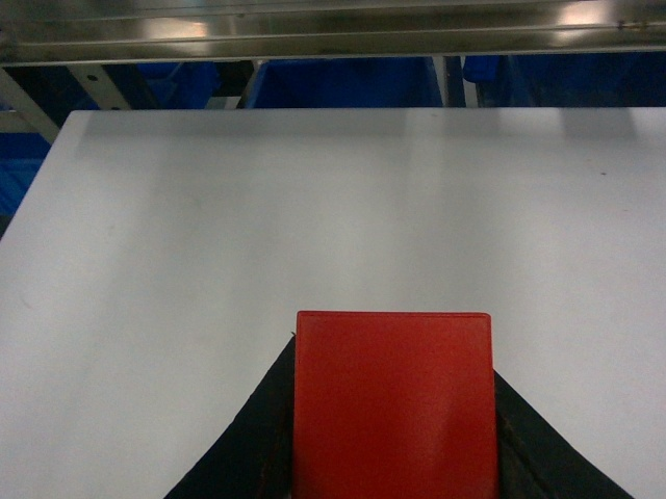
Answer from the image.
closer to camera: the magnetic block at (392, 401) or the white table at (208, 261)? The magnetic block
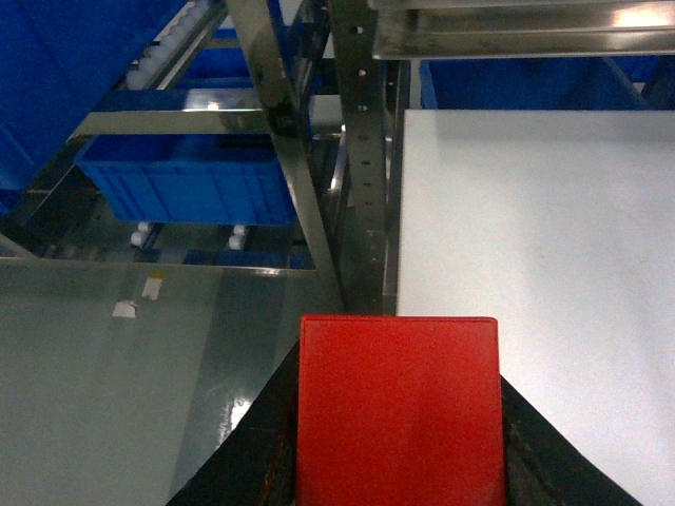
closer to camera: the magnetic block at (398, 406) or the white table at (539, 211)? The magnetic block
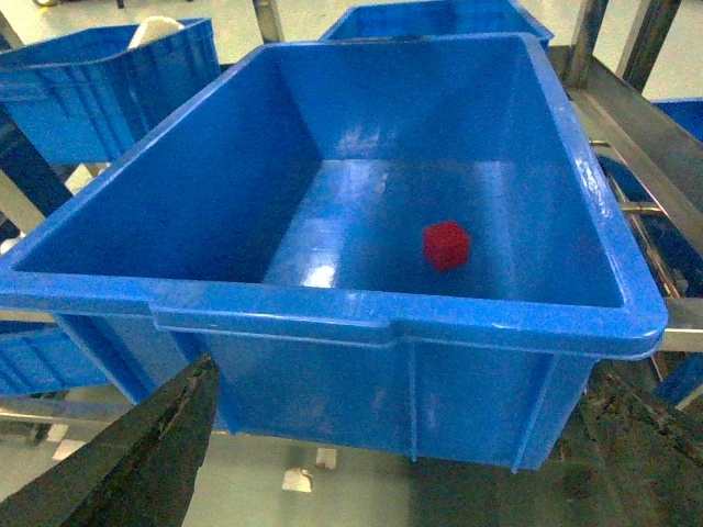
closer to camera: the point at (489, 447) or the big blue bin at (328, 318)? The big blue bin at (328, 318)
